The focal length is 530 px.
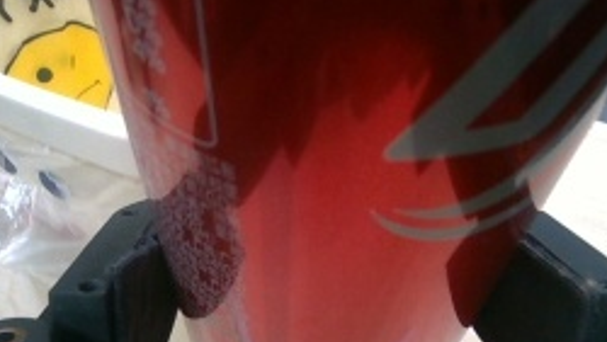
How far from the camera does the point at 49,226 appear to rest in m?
0.198

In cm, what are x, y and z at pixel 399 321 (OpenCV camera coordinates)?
(1.2, 1.9, 6.6)

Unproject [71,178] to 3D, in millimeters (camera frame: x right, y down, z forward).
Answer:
(-80, 3, 178)

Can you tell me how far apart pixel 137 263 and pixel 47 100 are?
0.361ft

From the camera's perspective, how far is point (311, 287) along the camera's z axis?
60mm

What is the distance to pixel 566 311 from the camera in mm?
71

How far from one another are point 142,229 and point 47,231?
136 millimetres

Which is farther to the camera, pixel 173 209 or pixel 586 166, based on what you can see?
pixel 586 166

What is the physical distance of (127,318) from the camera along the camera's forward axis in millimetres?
71

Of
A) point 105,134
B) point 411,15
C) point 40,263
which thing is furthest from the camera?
point 40,263

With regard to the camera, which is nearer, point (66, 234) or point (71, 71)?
point (66, 234)

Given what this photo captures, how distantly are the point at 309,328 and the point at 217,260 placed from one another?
0.015 meters

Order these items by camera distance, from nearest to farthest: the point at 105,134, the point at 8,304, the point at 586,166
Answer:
the point at 105,134, the point at 8,304, the point at 586,166

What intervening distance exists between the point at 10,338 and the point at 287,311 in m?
0.033

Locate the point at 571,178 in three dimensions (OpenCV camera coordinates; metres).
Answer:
(0.188, 0.006, 0.382)

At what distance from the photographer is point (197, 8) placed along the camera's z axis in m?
0.040

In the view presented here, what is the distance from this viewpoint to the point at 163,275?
0.276 ft

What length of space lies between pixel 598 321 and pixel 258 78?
0.054m

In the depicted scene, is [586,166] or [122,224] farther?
[586,166]

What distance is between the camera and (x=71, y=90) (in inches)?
11.59

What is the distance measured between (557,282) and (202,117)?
0.177 ft

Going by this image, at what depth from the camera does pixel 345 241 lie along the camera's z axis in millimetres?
55

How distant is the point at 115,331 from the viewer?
0.069 m
